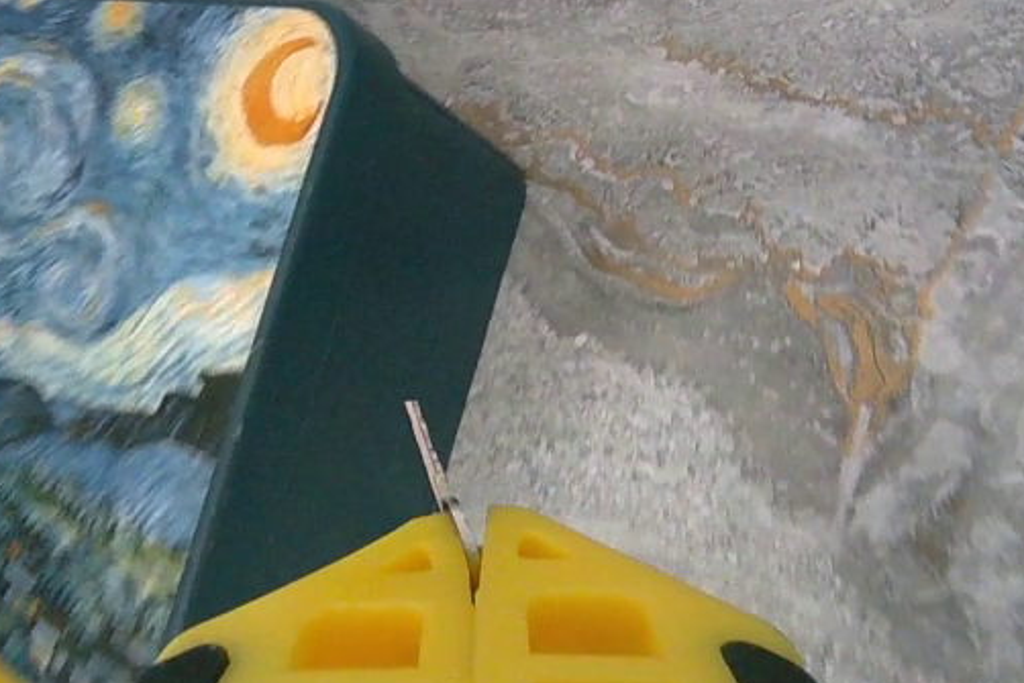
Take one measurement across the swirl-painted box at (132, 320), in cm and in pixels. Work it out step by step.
Actual size: about 12.5 cm
Endpoints: (27, 677), (228, 0)
Size in pixels = sqrt((228 - 27)^2 + (677 - 0)^2) = 706 px
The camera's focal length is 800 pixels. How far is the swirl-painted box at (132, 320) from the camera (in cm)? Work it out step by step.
Depth = focal length * actual size / size in pixels = 800 * 12.5 / 706 = 14.2 cm
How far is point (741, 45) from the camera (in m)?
0.177
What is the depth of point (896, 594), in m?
0.141
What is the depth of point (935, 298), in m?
0.148
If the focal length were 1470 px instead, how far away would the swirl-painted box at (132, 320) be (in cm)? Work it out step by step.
Depth = focal length * actual size / size in pixels = 1470 * 12.5 / 706 = 26.0 cm
